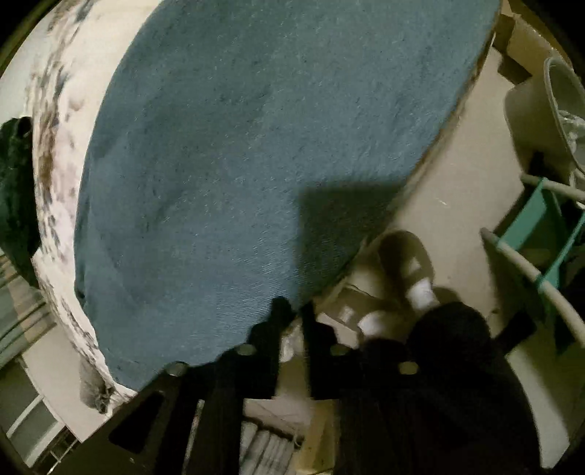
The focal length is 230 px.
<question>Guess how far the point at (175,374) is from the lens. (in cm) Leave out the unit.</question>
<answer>6.8</answer>
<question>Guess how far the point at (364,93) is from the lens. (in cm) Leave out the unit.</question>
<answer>8.7</answer>
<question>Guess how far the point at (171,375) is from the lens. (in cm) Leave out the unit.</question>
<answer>6.7</answer>
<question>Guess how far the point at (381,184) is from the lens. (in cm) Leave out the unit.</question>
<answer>10.2</answer>
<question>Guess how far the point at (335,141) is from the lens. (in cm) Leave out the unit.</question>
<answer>9.9</answer>
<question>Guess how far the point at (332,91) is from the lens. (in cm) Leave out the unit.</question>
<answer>8.9</answer>
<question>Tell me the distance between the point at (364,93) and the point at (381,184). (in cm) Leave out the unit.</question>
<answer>4.8</answer>
